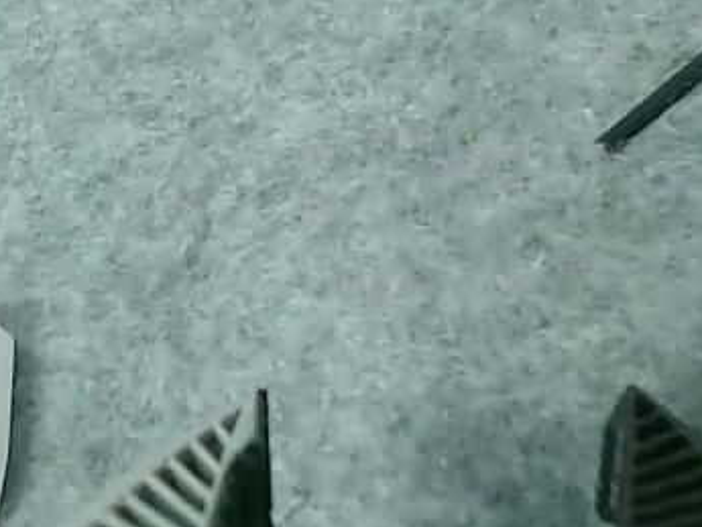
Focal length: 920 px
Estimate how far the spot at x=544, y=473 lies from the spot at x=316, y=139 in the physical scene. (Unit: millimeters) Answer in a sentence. Going straight from the spot at x=316, y=139 to the spot at x=544, y=473 covers 89mm.
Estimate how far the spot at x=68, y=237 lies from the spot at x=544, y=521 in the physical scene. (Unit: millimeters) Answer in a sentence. Going straight from the spot at x=544, y=521 to the spot at x=68, y=237 covers 123mm.
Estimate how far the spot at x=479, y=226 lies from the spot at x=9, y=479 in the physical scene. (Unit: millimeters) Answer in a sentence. Going straight from the spot at x=9, y=479 to the spot at x=479, y=226 covers 109mm.
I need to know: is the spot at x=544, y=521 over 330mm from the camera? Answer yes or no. no
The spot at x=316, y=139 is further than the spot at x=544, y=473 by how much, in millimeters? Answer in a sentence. Measured from the camera, the spot at x=316, y=139 sits behind the spot at x=544, y=473 by 43mm.
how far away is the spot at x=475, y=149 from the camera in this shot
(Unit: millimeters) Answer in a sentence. The spot at x=475, y=149 appears at a camera distance of 194mm.
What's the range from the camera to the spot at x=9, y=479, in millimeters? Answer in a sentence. The estimated depth of the spot at x=9, y=479 from the camera is 188mm.
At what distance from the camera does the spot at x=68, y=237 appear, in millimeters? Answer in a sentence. From the viewpoint of this photo, the spot at x=68, y=237 is 212mm away.
